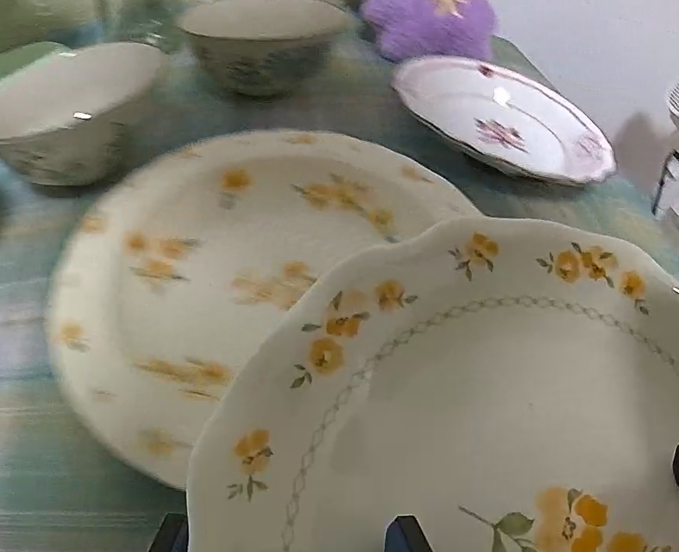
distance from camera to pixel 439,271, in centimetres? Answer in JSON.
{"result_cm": 14.5}

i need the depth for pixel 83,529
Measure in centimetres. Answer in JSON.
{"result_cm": 14.8}

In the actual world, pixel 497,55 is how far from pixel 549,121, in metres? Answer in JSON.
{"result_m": 0.179}

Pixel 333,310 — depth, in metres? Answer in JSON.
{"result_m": 0.128}

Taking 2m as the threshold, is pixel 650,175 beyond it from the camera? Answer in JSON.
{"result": false}

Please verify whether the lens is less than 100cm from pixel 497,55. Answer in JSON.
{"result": true}

